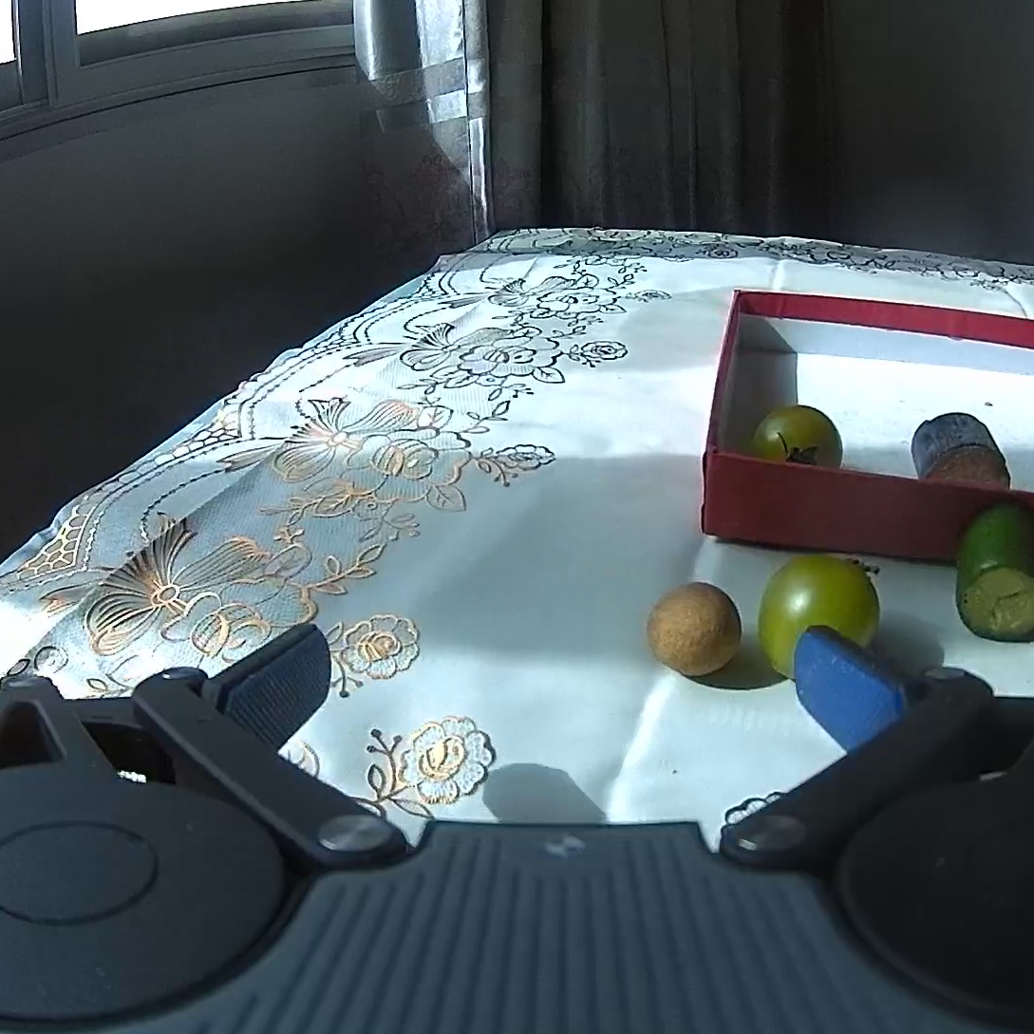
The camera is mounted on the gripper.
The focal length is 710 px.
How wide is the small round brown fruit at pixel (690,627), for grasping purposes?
2.5 centimetres
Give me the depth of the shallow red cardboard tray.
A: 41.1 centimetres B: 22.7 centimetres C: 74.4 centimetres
B: 22.7 centimetres
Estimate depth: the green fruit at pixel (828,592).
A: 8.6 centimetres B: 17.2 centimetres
B: 17.2 centimetres
